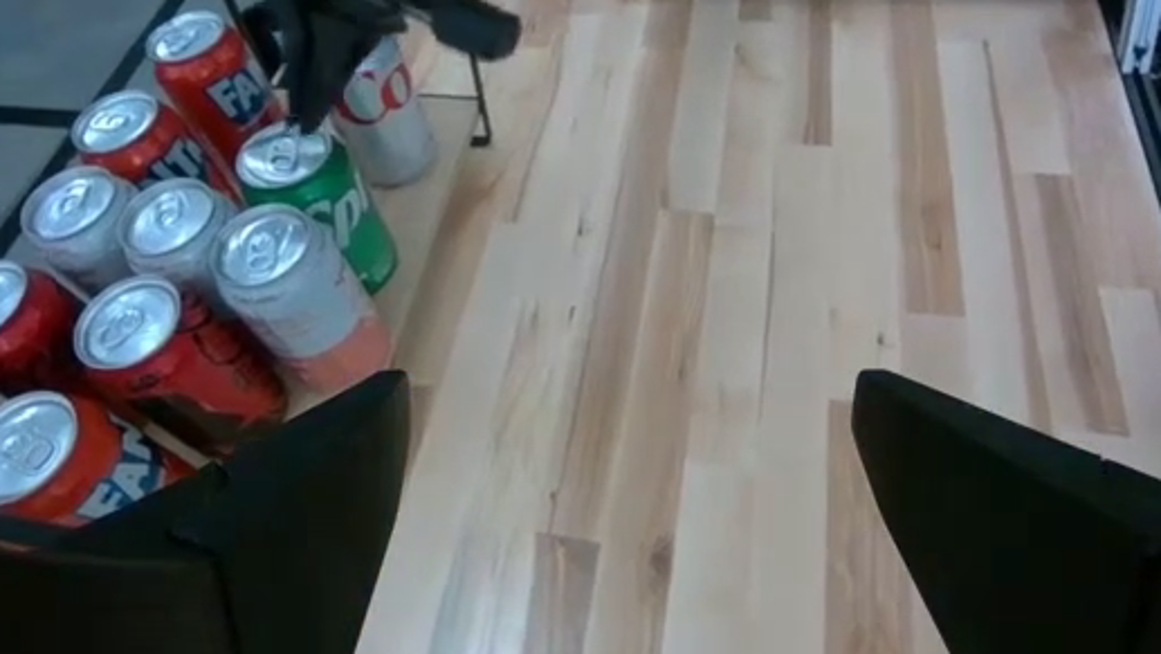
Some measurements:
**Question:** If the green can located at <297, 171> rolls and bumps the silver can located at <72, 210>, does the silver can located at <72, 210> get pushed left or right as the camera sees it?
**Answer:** Left

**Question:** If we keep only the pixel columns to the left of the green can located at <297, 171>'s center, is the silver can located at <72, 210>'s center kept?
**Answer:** Yes

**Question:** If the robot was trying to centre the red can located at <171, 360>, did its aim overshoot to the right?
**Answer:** Yes

